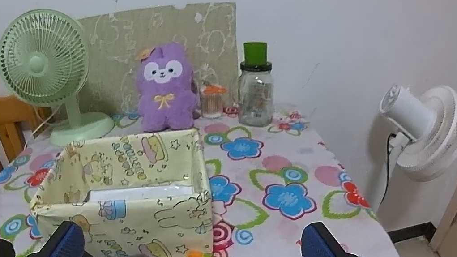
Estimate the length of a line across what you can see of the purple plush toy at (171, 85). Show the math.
True size ≈ 12.7 cm
Edges: (138, 89), (191, 84)
Size in pixels = √((191 − 138)² + (89 − 84)²) = 53 px
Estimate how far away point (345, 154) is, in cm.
80.6
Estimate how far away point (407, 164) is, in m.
0.582
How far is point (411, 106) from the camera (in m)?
0.538
